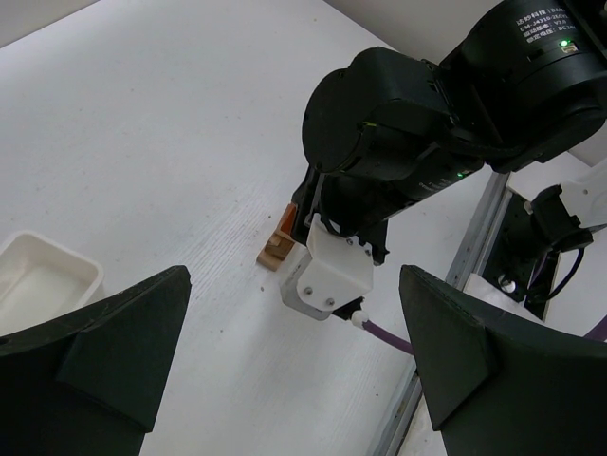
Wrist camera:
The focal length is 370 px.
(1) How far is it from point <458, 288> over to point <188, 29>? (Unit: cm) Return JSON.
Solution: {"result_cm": 59.8}
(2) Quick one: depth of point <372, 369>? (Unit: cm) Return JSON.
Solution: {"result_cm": 46.0}
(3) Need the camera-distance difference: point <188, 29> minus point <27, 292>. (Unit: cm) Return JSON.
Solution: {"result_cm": 22.1}
